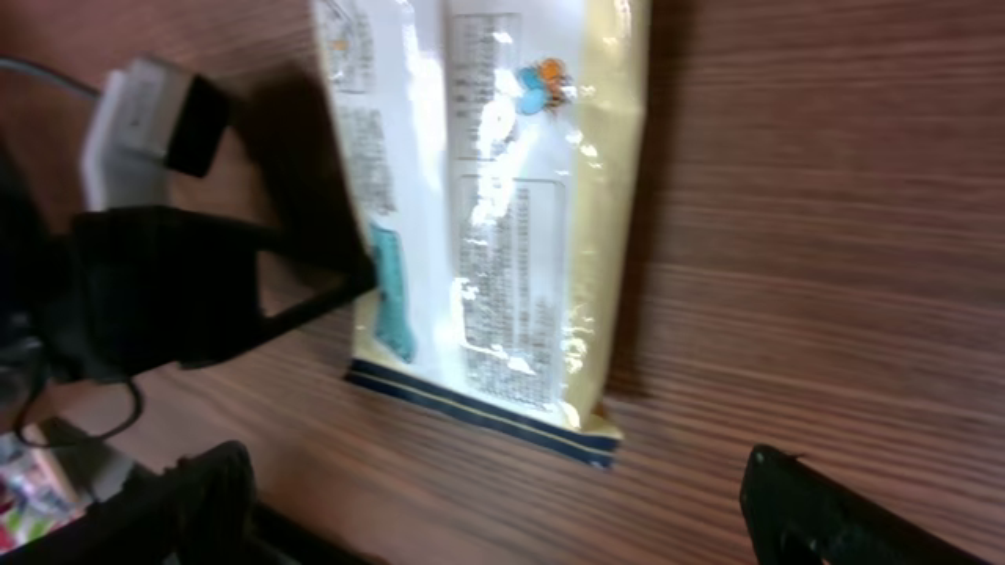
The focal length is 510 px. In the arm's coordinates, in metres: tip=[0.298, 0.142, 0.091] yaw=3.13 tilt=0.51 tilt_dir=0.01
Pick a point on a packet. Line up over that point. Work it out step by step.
Packet: at (487, 88)
Where the gripper would land: (646, 270)
Error right in the image ≈ -0.048 m
Error up in the image ≈ 0.059 m
Image right, in the arm's axes = (cos(yaw), sin(yaw)) = (cos(3.13), sin(3.13)) = (-1.000, 0.012)
Image up, in the arm's axes = (-sin(yaw), cos(yaw)) = (-0.012, -1.000)
Move = error right · image right + error up · image up = -0.048 · (-1.000, 0.012) + 0.059 · (-0.012, -1.000) = (0.047, -0.060) m
Goal = tip + move = (0.298, 0.142) + (0.047, -0.060) = (0.345, 0.082) m
Distance to move = √(0.047² + (-0.060)²) = 0.076 m
Lined up before moving (within 0.02 m)? 0.076 ≥ 0.02, so no
